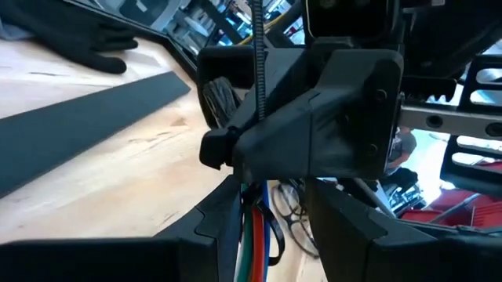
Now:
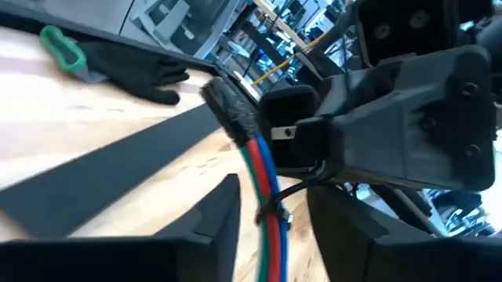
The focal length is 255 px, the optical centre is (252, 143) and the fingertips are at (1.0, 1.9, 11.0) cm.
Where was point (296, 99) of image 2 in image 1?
[235, 59]
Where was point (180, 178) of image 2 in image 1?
[125, 151]
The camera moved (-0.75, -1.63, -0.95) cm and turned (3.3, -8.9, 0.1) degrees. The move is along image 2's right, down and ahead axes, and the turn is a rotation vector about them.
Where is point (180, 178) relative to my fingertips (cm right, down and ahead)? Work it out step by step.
In image 1: (125, 151)
Lens distortion: small
Without the rotation = (125, 151) rotated by (-3.3, 8.9, -0.1) degrees = (171, 165)
Disparity in y = 165 − 178 = -13 px
Pixels from centre = 165 − 143 = 22 px
Depth = (focal length × move down − pixels from centre × move ahead) ÷ disparity = (255 × (-1.63) − 22 × (-0.95)) ÷ (-13) = (-415.65 − (-20.9)) ÷ (-13) = -394.75 ÷ (-13) = 30.4 cm
Right of the camera = (x − centre x) × depth ÷ focal length = (180 − 252) × 30.4 ÷ 255 = -8.6 cm
Down from the camera = (y − centre y) × depth ÷ focal length = (178 − 143) × 30.4 ÷ 255 = 4.2 cm
Offset = (right, down, depth) − fingertips = (-8.6, 4.2, 30.4) − (1.0, 1.9, 11.0) = (-9.6, 2.3, 19.4) cm
Between the fingers? no
